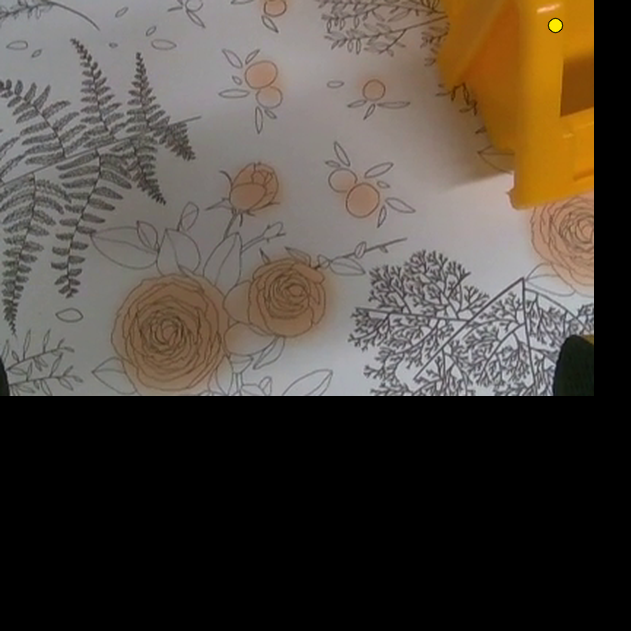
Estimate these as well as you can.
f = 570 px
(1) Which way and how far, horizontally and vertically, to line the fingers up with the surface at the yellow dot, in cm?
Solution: right by 6.8 cm and up by 4.1 cm
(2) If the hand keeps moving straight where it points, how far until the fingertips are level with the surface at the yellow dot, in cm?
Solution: ~6.8 cm
